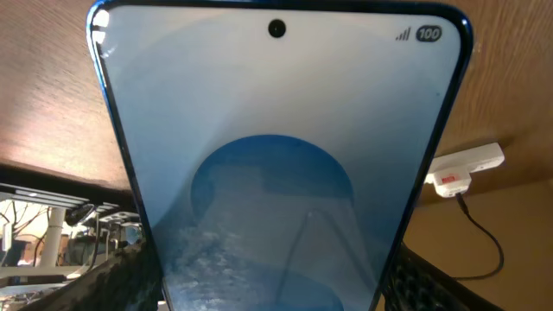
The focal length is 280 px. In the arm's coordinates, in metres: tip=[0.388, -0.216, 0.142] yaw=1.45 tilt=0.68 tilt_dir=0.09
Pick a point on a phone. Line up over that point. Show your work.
Phone: at (279, 99)
Where the gripper would land: (274, 255)
Error right in the picture ≈ 0.006 m
Error up in the picture ≈ 0.051 m
Picture right, in the arm's axes = (cos(yaw), sin(yaw)) = (cos(1.45), sin(1.45)) = (0.121, 0.993)
Picture up, in the arm's axes = (-sin(yaw), cos(yaw)) = (-0.993, 0.121)
Move = error right · picture right + error up · picture up = 0.006 · (0.121, 0.993) + 0.051 · (-0.993, 0.121) = (-0.050, 0.012) m
Goal = tip + move = (0.388, -0.216) + (-0.050, 0.012) = (0.338, -0.204) m
Length of the move = √((-0.050)² + 0.012²) = 0.051 m
Lined up to begin with (within 0.02 m)? 0.051 ≥ 0.02, so no
